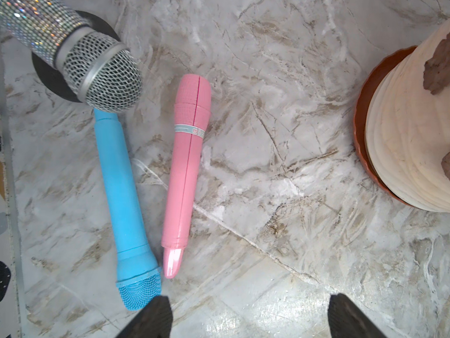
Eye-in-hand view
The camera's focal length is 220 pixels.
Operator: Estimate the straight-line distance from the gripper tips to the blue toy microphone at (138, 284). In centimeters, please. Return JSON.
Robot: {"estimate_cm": 20}
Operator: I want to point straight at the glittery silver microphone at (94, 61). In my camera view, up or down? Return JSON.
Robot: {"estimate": "up"}
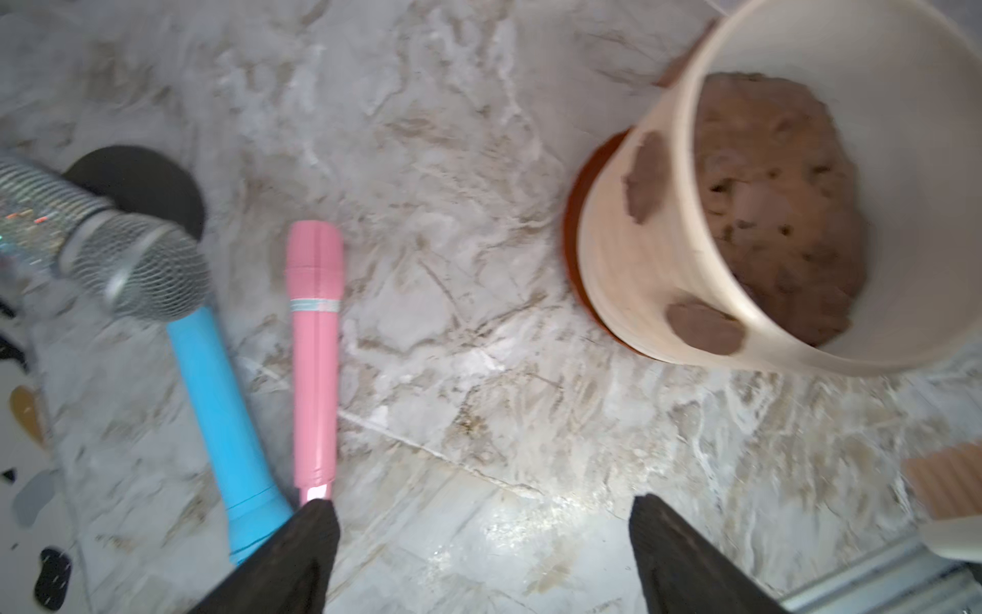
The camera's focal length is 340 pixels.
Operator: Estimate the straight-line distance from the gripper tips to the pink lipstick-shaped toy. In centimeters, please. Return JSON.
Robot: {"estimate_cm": 25}
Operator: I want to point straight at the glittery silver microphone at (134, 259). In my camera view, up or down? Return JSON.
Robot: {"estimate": "up"}
